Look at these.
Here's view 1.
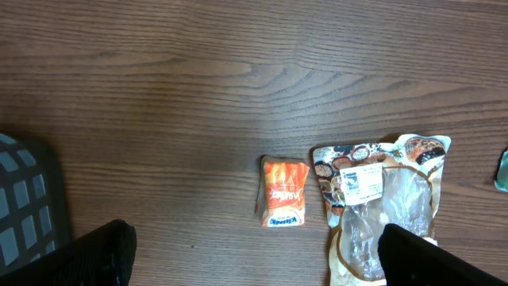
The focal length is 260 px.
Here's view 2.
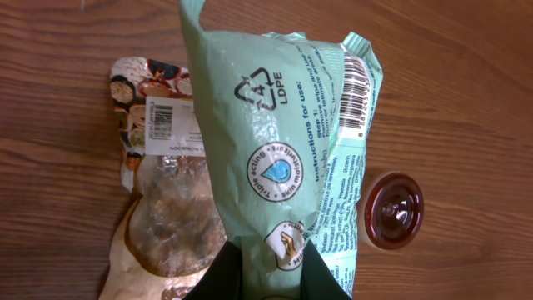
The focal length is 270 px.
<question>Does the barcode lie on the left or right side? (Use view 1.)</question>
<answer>right</answer>
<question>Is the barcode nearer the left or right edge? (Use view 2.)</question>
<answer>right</answer>
